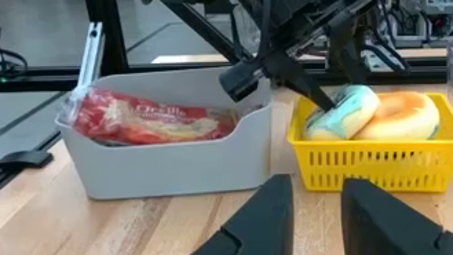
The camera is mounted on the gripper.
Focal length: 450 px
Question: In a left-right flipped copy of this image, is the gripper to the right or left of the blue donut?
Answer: Right

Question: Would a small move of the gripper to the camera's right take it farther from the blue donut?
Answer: No

